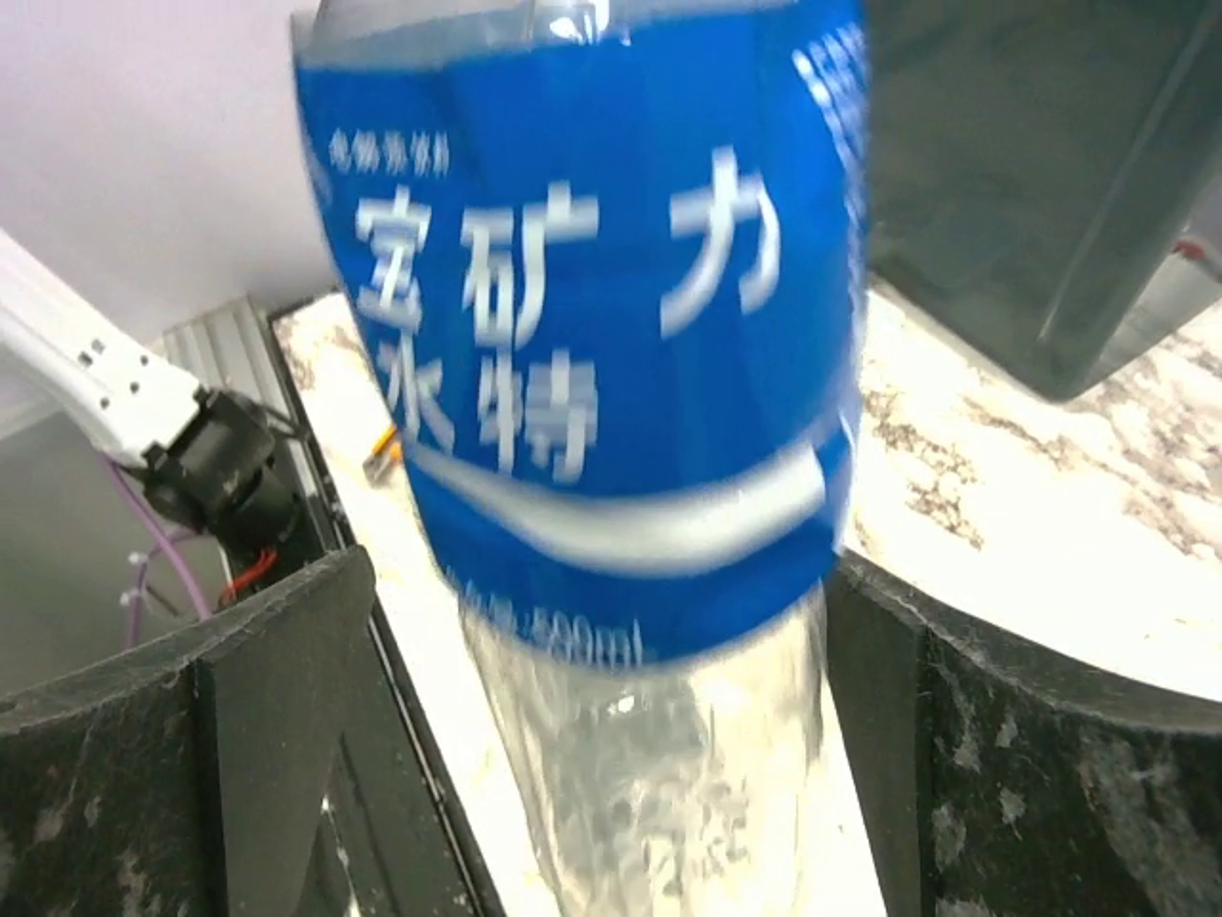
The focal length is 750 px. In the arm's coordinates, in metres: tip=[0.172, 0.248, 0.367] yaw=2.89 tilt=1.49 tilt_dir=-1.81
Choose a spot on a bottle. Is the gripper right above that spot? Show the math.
Bottle: pixel (594, 306)
Going straight down, the gripper lands at: (695, 846)
Error right in the image ≈ 0.016 m (as if seen from straight overhead; perspective puts the point's pixel left of the landing spot)
Error up in the image ≈ -0.019 m (as if seen from straight overhead; perspective puts the point's pixel above the landing spot)
Image right, in the arm's axes = (cos(yaw), sin(yaw)) = (cos(2.89), sin(2.89)) = (-0.969, 0.249)
Image up, in the arm's axes = (-sin(yaw), cos(yaw)) = (-0.249, -0.969)
Move = error right * image right + error up * image up = 0.016 * (-0.969, 0.249) + (-0.019) * (-0.249, -0.969) = (-0.011, 0.022) m
New position = tip + move = (0.172, 0.248) + (-0.011, 0.022) = (0.161, 0.270) m
Distance to move = sqrt((-0.011)^2 + 0.022^2) = 0.025 m
Lined up (within 0.02 m)? 0.025 >= 0.02, so no
